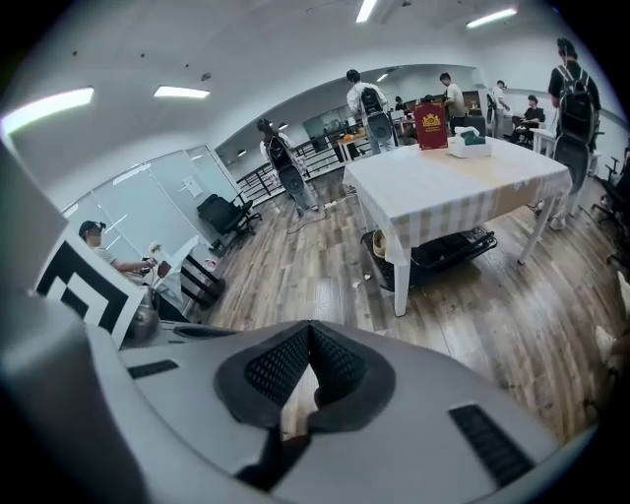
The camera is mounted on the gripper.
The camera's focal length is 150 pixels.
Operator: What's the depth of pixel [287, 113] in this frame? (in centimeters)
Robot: The depth is 300 cm.
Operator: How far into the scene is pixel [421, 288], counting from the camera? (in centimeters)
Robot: Around 79 cm.
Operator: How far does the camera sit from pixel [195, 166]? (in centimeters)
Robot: Somewhere near 240 cm.
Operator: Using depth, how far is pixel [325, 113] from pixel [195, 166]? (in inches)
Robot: About 132 in, straight-line.
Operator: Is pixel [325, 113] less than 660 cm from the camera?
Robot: Yes.
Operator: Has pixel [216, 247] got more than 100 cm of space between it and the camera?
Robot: Yes.
